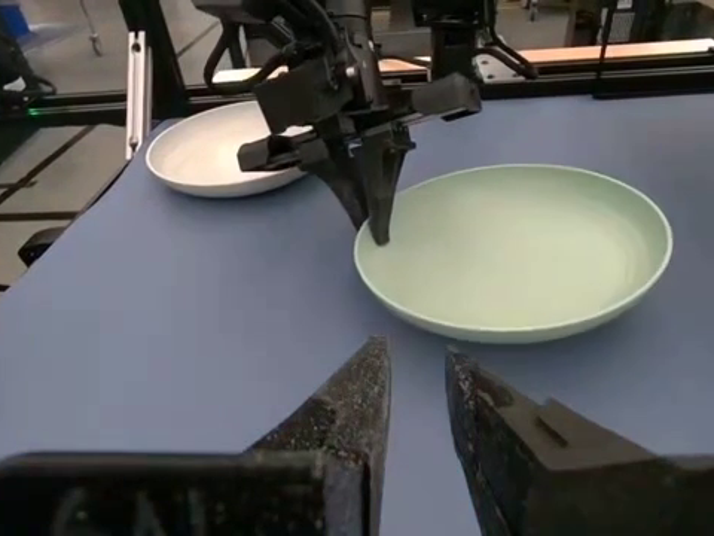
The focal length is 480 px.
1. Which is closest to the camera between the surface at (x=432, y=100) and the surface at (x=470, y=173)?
The surface at (x=432, y=100)
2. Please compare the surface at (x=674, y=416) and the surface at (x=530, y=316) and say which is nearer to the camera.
The surface at (x=674, y=416)
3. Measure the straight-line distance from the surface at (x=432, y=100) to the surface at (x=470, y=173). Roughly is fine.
10 centimetres
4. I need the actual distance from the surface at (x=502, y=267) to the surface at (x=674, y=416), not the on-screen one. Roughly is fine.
14 centimetres
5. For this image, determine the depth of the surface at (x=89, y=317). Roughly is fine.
34 centimetres
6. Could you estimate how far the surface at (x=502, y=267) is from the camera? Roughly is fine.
34 centimetres
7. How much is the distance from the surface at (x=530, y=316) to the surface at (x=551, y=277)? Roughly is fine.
4 centimetres
